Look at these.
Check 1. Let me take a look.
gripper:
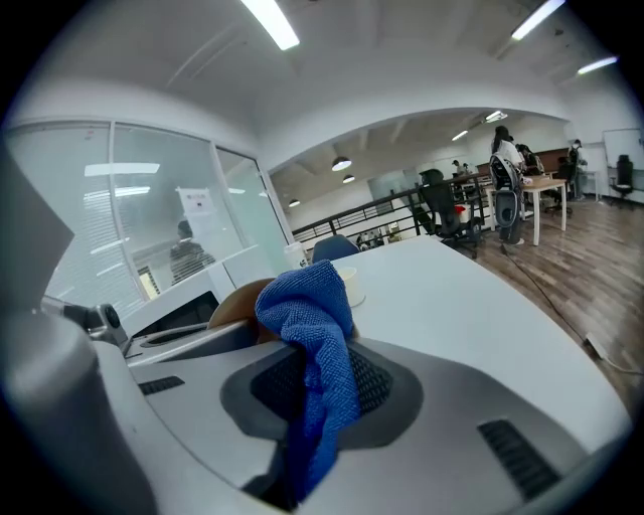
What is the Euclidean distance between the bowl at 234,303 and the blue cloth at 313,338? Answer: 0.065 m.
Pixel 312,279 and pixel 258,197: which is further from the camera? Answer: Pixel 258,197.
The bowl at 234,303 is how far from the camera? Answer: 0.100 m.
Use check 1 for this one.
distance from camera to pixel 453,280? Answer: 0.328 m.
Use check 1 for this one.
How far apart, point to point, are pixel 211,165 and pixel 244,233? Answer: 0.796 m.
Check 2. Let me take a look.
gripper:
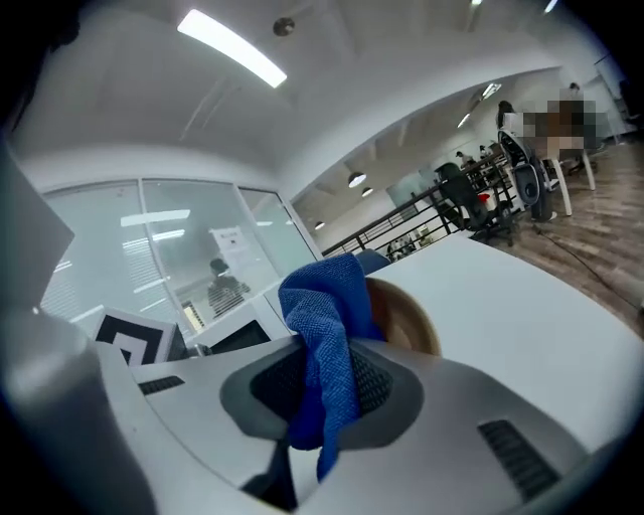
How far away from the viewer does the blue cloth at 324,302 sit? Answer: 0.096 m.
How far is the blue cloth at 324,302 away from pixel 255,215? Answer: 1.942 m.
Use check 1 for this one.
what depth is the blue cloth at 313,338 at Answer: 0.082 m.
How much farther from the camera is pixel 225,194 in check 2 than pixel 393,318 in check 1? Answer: 1.130 m.
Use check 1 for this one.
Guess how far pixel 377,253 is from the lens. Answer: 0.725 m.
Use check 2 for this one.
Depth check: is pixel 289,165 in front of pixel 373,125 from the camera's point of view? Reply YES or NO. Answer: NO.
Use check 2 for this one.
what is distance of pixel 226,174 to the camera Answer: 1.506 m.
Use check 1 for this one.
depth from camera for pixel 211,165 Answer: 1.181 m.
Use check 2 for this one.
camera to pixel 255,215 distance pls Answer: 1.739 m.
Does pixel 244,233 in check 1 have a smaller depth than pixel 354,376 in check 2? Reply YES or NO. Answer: NO.
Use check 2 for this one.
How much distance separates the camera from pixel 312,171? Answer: 2.251 m.
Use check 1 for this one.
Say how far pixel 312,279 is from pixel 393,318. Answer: 0.298 m.
